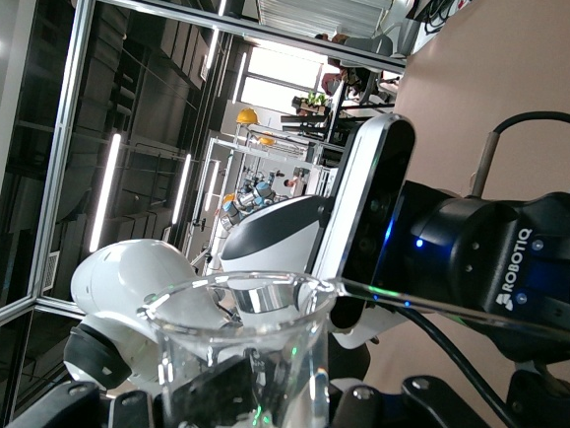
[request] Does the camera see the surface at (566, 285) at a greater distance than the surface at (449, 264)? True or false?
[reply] False
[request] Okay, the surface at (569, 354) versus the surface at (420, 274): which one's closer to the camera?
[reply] The surface at (569, 354)
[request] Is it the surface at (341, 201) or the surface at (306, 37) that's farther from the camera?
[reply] The surface at (306, 37)
